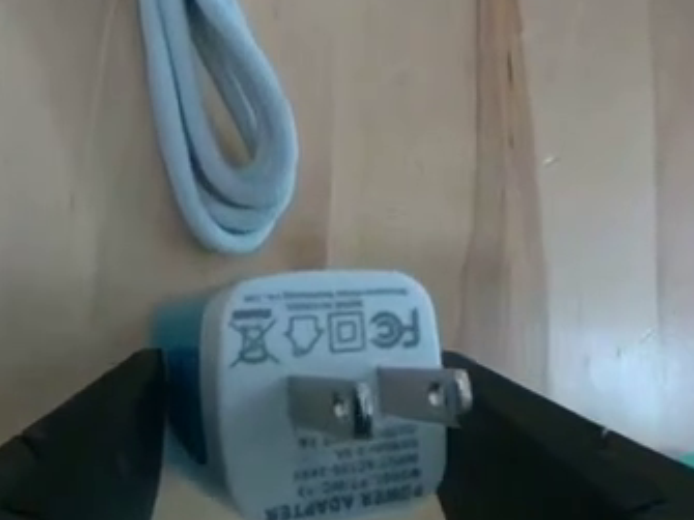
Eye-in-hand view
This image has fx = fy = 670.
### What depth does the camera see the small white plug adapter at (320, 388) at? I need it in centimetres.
8.1 cm

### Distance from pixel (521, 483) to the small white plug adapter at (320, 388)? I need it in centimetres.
2.5 cm

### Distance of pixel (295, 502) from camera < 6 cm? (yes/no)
no

